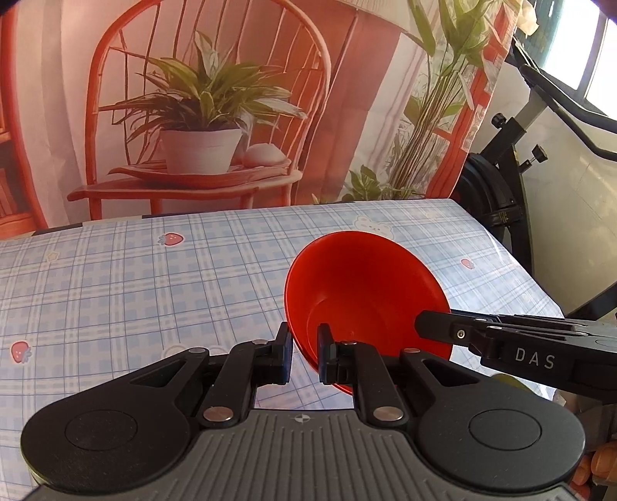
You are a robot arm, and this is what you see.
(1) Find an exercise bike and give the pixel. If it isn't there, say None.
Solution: 513,154
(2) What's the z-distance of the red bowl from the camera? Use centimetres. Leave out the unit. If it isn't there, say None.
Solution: 20.6
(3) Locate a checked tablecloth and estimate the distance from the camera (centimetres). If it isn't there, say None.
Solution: 135,278, 24.9 centimetres
